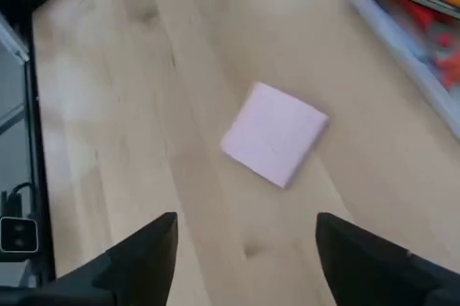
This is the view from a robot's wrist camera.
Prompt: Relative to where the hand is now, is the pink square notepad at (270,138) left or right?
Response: right

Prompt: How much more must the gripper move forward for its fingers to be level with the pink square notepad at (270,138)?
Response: 17.8 centimetres

